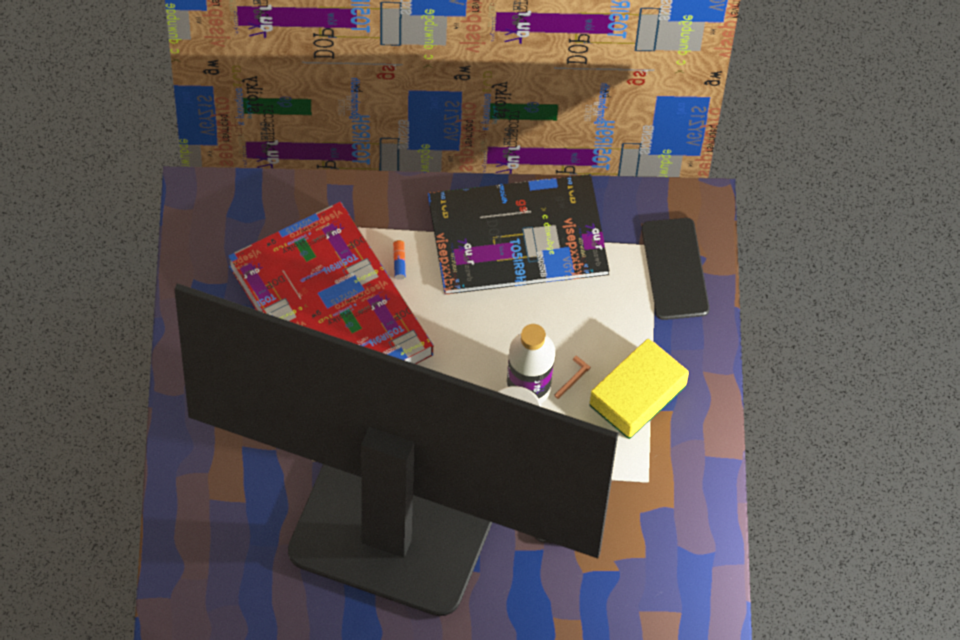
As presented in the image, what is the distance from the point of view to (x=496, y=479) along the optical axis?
3670mm

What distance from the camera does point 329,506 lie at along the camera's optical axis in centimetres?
391.5

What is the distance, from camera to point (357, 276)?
4046 mm

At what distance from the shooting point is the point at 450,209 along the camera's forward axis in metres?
4.116

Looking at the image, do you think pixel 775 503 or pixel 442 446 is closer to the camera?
pixel 442 446

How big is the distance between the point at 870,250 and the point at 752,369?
0.282 m

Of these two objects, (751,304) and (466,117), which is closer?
(466,117)

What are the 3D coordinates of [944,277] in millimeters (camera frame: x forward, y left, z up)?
(4929, -710, 65)

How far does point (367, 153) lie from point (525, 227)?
0.550 m

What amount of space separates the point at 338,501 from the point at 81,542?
2.843ft

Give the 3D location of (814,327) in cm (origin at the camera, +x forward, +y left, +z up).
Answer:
(488.1, -50.6, -1.1)

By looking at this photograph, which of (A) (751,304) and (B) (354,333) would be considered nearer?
(B) (354,333)

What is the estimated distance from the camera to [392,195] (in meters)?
4.138

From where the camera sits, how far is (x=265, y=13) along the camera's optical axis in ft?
14.053

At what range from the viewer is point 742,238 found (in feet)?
16.244

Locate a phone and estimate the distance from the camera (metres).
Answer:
[675,268], 4.091 metres

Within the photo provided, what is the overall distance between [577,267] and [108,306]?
3.406 ft

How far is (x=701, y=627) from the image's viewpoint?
12.689 ft

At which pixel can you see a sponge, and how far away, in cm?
(638, 388), 397.1 cm
